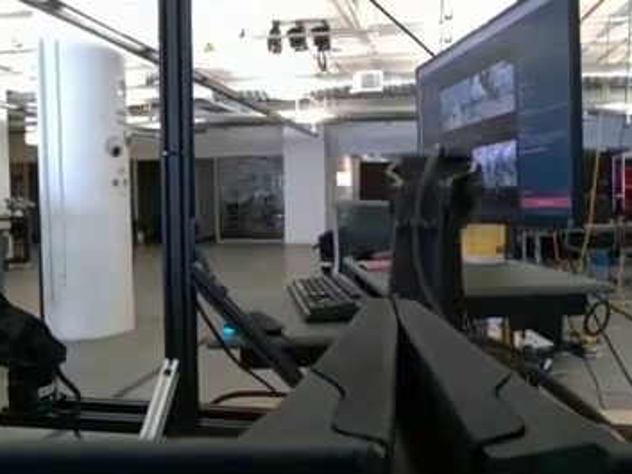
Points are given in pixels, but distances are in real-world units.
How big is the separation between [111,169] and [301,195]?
1.74 meters

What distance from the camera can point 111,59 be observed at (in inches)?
171.16

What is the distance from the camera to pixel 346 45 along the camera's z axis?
5216mm

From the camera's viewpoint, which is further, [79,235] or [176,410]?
[79,235]

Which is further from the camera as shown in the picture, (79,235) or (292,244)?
(292,244)

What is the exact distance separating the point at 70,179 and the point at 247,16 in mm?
1970

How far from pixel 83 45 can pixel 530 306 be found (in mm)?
3996

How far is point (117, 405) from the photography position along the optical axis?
87.5 cm

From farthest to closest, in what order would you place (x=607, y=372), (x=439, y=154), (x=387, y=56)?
1. (x=387, y=56)
2. (x=607, y=372)
3. (x=439, y=154)

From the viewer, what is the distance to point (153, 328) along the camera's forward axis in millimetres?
4657

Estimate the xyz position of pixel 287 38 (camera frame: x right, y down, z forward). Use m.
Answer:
(-0.248, -1.744, 5.096)

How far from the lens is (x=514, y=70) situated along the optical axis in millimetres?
1085

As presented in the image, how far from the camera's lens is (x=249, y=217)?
17.893 ft

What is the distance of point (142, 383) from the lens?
350.5 centimetres

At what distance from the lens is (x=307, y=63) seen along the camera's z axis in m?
5.26

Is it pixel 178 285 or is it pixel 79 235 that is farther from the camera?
pixel 79 235

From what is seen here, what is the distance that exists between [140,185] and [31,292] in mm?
1305

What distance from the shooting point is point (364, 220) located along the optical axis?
3357 millimetres

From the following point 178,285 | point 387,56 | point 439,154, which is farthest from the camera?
point 387,56

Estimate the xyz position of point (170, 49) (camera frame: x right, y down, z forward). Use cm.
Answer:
(-19.5, -25.3, 78.7)

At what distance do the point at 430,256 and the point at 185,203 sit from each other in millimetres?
431

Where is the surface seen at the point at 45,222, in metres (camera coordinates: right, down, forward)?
(-1.973, -0.106, 4.335)

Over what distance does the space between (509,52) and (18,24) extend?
4986mm
